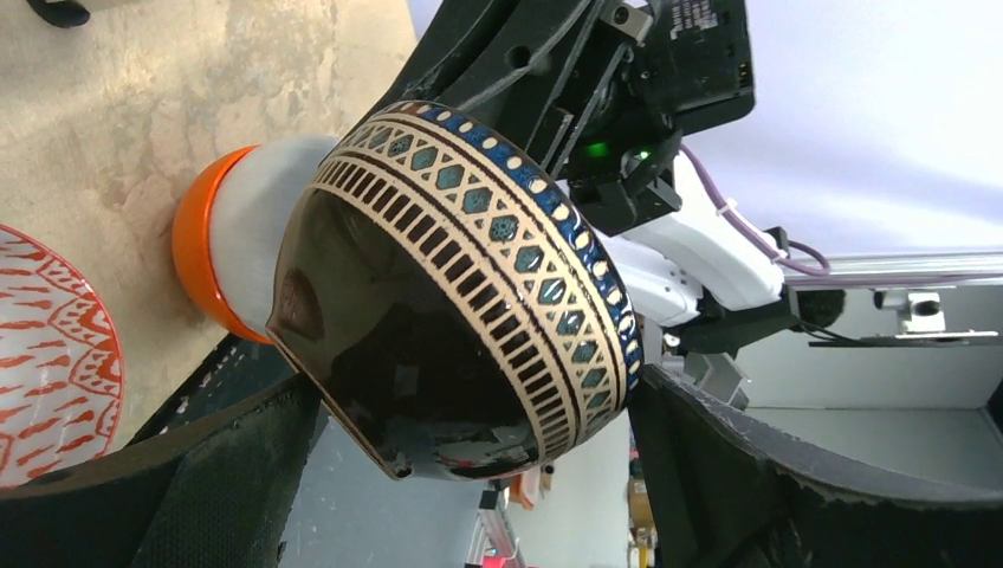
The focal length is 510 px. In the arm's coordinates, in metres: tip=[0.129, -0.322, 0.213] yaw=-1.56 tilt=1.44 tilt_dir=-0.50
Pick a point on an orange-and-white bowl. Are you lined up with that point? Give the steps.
Orange-and-white bowl: pixel (218, 249)
Where the gripper would land if it went straight down: (47, 377)
Gap right in the image ≈ 0.042 m
Gap up in the image ≈ 0.061 m
Image right, in the arm's axes = (cos(yaw), sin(yaw)) = (cos(-1.56), sin(-1.56)) = (0.011, -1.000)
Image up, in the arm's axes = (-sin(yaw), cos(yaw)) = (1.000, 0.011)
Move = gap right × image right + gap up × image up = 0.042 × (0.011, -1.000) + 0.061 × (1.000, 0.011) = (0.061, -0.041) m
Goal = tip + move = (0.129, -0.322) + (0.061, -0.041) = (0.190, -0.363) m
Length of the move = √(0.061² + (-0.041)²) = 0.073 m
Lined up (within 0.02 m)? 0.073 ≥ 0.02, so no
